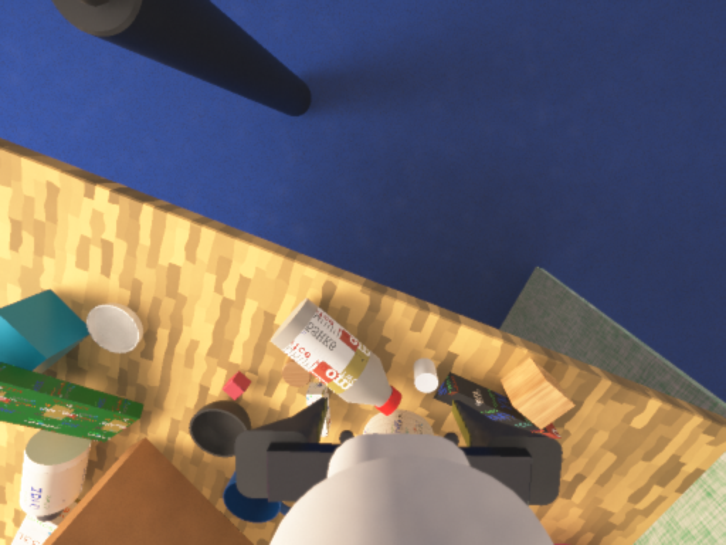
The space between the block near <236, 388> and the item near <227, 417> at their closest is 12 mm.
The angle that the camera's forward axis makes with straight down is 19°.
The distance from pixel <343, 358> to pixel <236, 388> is 153 mm.
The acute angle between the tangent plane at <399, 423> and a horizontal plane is 87°.
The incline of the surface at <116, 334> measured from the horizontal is 0°.
